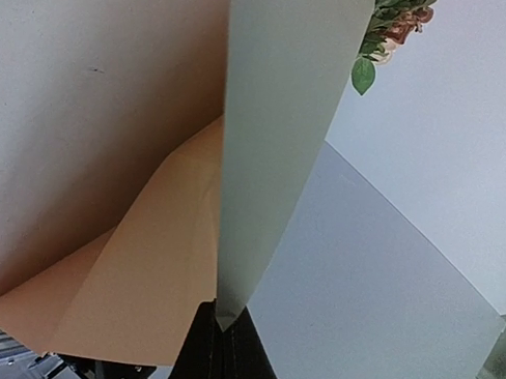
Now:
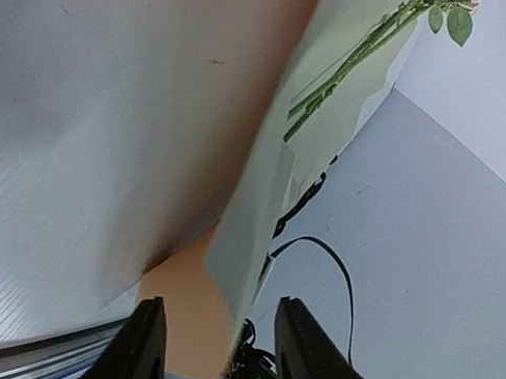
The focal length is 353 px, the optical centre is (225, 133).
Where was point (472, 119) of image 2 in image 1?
[384, 167]
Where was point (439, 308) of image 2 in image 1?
[341, 345]
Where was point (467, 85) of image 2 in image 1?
[381, 134]
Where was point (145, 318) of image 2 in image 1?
on the gripper
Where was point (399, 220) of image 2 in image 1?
[304, 258]
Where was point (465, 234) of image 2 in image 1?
[370, 276]
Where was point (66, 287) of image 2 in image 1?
out of view
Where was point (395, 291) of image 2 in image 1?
[297, 326]
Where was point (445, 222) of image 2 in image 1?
[350, 263]
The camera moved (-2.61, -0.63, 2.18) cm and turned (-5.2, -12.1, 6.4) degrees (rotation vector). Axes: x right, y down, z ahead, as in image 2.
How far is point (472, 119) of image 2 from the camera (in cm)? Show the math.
In image 1: (384, 167)
Lens distortion: too large to triangulate
Depth by eye: about 75.7 cm
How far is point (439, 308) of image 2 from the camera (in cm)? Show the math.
In image 1: (341, 345)
Lens distortion: too large to triangulate
Depth by eye: about 71.4 cm
